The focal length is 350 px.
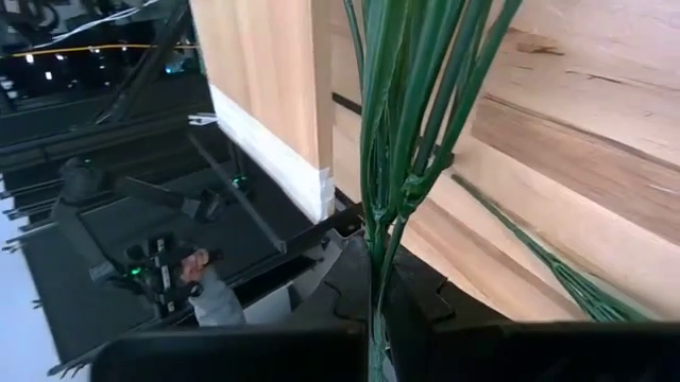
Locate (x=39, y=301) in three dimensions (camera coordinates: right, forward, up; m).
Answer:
(-1.715, 1.900, -0.616)

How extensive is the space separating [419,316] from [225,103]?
30.7 cm

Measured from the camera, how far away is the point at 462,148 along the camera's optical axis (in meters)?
0.303

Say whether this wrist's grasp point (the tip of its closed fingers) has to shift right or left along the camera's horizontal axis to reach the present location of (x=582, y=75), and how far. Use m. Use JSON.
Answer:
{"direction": "right", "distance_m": 0.134}

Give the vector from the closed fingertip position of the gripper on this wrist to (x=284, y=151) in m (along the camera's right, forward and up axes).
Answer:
(-0.056, 0.143, 0.048)

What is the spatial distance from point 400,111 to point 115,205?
2719 mm

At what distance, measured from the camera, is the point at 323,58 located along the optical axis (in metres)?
0.177

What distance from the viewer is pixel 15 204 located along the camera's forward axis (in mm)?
2105

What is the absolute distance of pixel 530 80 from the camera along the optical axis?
0.771ft

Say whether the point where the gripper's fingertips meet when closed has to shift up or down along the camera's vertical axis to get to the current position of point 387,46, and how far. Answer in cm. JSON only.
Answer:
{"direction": "up", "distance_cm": 5.2}

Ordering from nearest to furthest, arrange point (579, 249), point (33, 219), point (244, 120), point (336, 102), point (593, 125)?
point (593, 125) → point (579, 249) → point (244, 120) → point (336, 102) → point (33, 219)

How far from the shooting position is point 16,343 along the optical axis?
1.801m

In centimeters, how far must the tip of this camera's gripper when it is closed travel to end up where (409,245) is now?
32.5

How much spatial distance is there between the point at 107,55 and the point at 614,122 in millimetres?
3696

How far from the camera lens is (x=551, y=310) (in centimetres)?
29.1

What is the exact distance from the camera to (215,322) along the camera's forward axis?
0.687 m

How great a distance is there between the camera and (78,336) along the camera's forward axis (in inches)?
73.96

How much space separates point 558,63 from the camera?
0.217 m

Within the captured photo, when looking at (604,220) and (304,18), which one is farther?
(604,220)

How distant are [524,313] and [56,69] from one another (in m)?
3.655

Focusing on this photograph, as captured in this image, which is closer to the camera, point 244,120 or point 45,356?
point 244,120

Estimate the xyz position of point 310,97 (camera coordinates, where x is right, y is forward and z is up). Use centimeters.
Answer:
(-2.0, 19.2, 5.3)

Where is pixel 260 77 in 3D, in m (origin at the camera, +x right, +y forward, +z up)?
(-0.060, 0.237, 0.079)

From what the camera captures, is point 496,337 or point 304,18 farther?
point 304,18

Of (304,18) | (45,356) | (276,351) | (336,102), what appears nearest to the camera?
(276,351)

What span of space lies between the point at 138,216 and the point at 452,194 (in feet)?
8.129

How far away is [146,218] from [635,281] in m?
2.593
